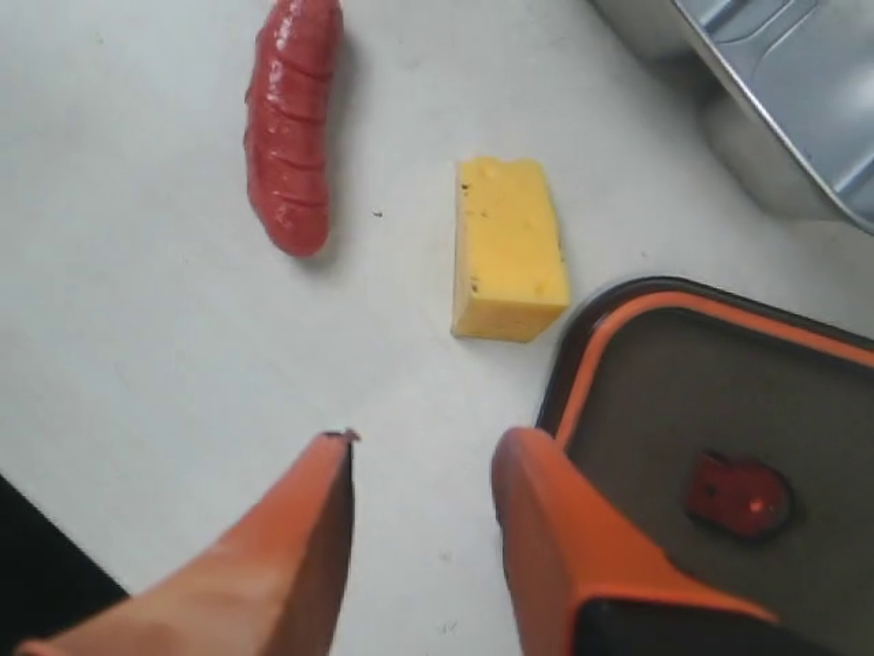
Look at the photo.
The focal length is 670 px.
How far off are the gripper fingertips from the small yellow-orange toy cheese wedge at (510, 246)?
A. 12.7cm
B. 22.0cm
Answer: A.
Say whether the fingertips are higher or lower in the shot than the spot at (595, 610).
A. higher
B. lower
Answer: A.
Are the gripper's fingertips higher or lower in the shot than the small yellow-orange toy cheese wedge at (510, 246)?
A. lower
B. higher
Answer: A.
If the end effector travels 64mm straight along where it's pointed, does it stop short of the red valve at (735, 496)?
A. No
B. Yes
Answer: B.
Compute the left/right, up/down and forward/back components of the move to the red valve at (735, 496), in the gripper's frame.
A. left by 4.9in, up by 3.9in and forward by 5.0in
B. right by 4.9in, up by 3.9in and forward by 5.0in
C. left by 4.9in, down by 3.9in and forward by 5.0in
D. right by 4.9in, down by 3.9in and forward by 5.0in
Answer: D.
